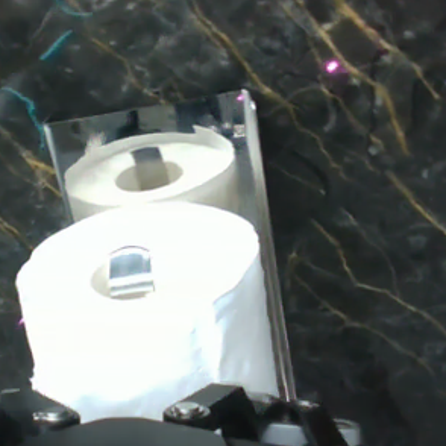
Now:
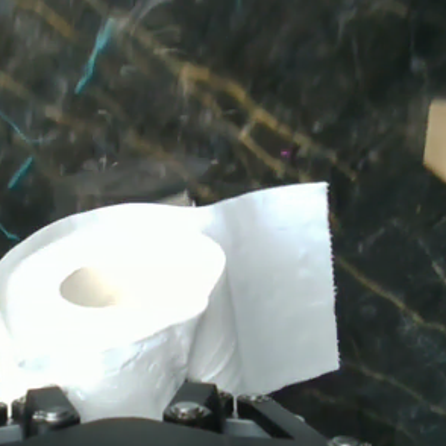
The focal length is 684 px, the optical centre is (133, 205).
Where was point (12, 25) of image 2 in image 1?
out of view
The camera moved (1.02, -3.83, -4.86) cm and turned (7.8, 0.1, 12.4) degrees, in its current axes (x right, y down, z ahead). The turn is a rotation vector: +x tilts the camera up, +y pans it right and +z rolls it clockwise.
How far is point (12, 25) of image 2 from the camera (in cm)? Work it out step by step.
Same point in image 1: out of view, so can't triangulate
Estimated depth ≈ 32.1 cm
